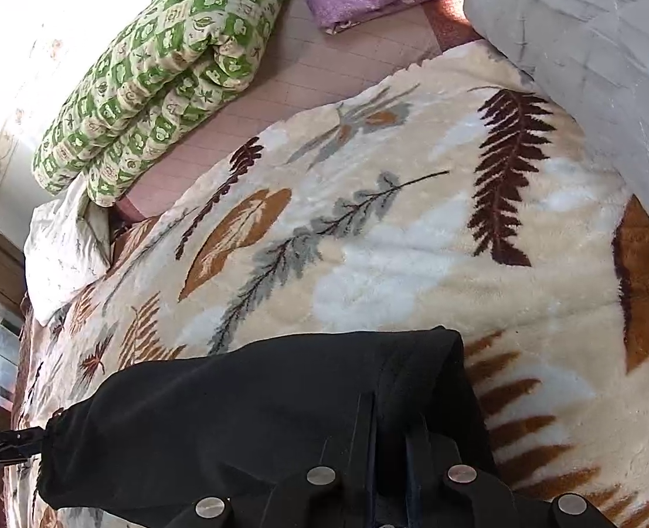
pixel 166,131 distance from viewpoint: 49cm.
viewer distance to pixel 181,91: 45cm.
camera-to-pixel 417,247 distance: 23cm.
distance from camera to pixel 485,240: 20cm.
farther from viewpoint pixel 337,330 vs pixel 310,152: Pixel 310,152.
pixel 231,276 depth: 34cm.
